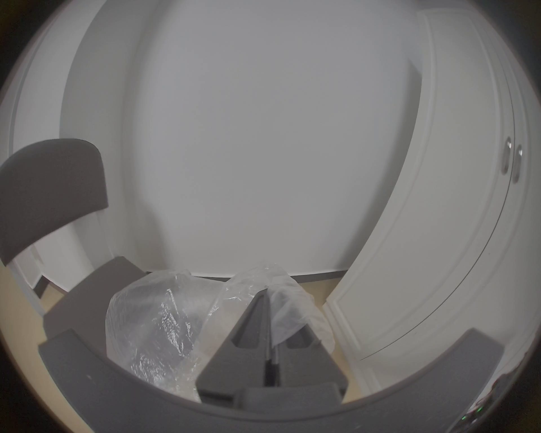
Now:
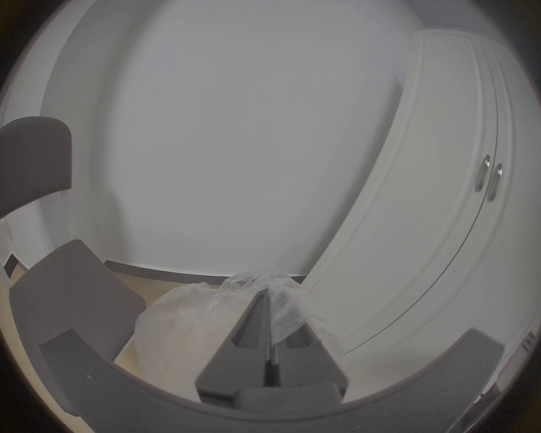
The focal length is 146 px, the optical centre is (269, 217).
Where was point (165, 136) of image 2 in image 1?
[199, 145]
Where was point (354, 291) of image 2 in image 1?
[397, 282]
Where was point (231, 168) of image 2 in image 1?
[268, 169]
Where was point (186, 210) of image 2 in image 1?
[226, 215]
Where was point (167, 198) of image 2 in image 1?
[206, 205]
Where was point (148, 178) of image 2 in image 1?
[185, 188]
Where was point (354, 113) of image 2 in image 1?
[377, 101]
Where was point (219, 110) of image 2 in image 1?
[250, 113]
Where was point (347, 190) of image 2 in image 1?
[379, 180]
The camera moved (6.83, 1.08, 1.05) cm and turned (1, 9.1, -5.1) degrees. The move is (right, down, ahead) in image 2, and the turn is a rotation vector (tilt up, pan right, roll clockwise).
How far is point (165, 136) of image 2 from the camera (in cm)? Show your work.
Same point in image 1: (199, 145)
Lens distortion: too large to triangulate
Depth ≈ 39.6 cm
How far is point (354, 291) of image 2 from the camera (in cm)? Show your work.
Same point in image 1: (397, 282)
Lens distortion: too large to triangulate
Depth ≈ 45.7 cm
